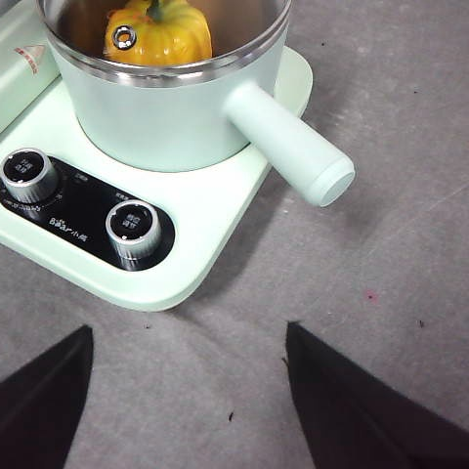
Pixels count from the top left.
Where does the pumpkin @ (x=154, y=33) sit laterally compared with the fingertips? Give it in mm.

Left 23 mm.

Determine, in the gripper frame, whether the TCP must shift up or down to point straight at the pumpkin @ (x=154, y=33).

Up.

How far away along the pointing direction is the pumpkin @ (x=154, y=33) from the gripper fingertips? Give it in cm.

23 cm.

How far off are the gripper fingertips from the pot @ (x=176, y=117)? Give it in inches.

7 in.

